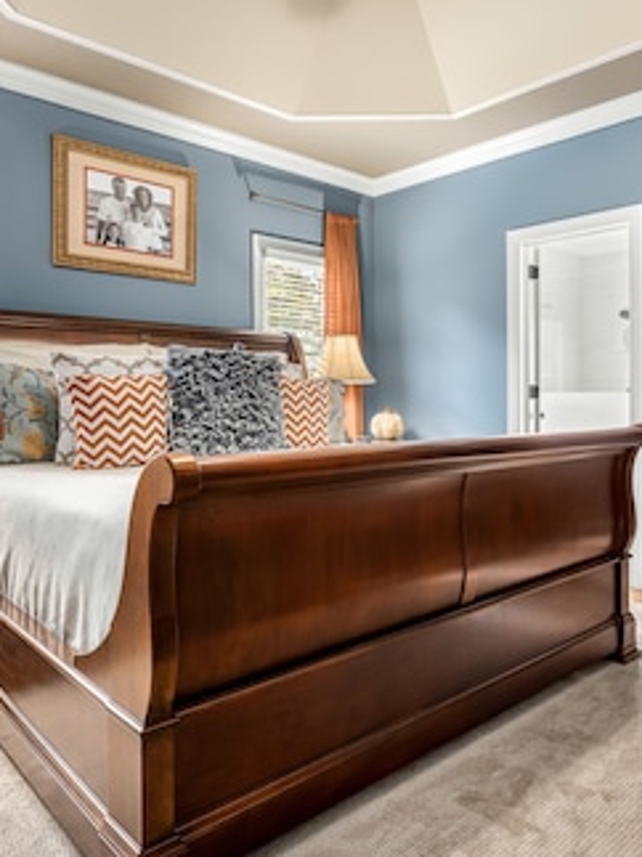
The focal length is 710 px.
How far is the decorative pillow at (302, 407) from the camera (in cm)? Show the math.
Edge pixels: (305, 376), (305, 448)
Actual span: about 35.8 cm
Span in the image = 448 - 376 = 72 px
Distance from the camera = focal length * actual span / span in the image = 710 * 35.8 / 72 = 353.0 cm
